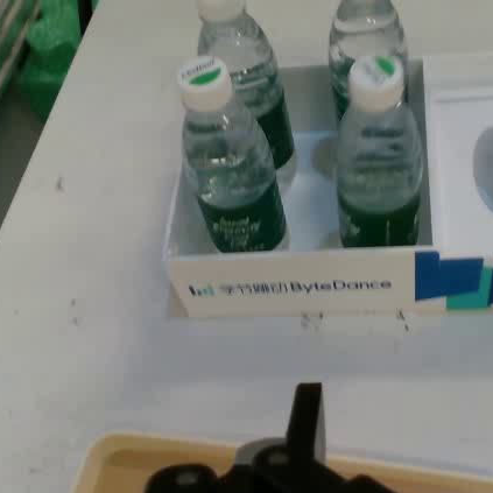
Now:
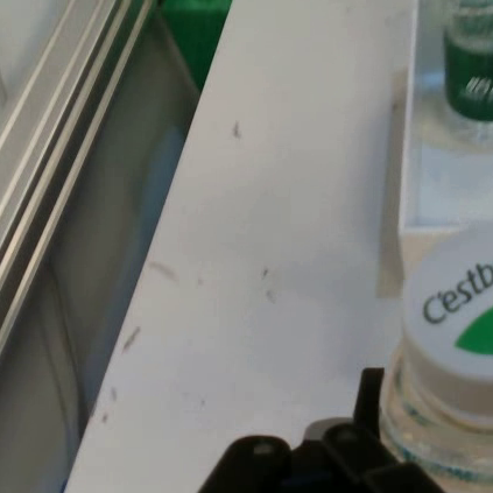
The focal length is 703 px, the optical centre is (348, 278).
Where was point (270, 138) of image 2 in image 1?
[88, 190]
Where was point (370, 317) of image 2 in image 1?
[158, 334]
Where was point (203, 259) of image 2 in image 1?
[20, 293]
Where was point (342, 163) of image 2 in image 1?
[147, 210]
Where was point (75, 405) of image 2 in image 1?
out of view
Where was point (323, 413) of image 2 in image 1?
[111, 413]
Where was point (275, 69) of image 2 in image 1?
[98, 133]
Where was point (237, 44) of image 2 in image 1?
[66, 113]
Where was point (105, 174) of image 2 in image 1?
out of view
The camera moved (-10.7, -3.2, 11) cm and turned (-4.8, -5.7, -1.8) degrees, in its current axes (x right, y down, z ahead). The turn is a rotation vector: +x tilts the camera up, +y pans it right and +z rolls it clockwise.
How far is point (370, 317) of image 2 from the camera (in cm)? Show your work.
Match in image 1: (158, 334)
Lens distortion: small
Without the rotation = (158, 334) rotated by (4.8, 5.7, 1.8) degrees = (231, 270)
Parallax in x = 231 - 370 = -139 px
Pixels from centre = 231 - 348 = -117 px
Depth = (focal length × move right - pixels from centre × move ahead) / parallax = (703 × (-10.7) - (-117) × 11) / (-139) = (-7522.1 - (-1287)) / (-139) = -6235.1 / (-139) = 44.9 cm
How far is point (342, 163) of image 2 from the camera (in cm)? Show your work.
Match in image 1: (147, 210)
Lens distortion: small
Without the rotation = (147, 210) rotated by (4.8, 5.7, 1.8) degrees = (222, 147)
Parallax in x = 222 - 342 = -120 px
Pixels from centre = 222 - 348 = -126 px
Depth = (focal length × move right - pixels from centre × move ahead) / parallax = (703 × (-10.7) - (-126) × 11) / (-120) = (-7522.1 - (-1386)) / (-120) = -6136.1 / (-120) = 51.1 cm
